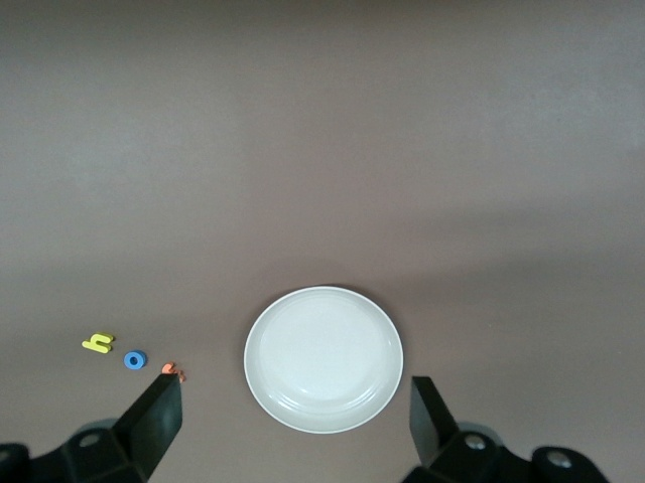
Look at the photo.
In this wrist-cam shot, is the plate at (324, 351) right of the fingers?
=> yes
How far does the hand need to go straight ahead to be even with the plate (inches)?
=> around 13.0 in
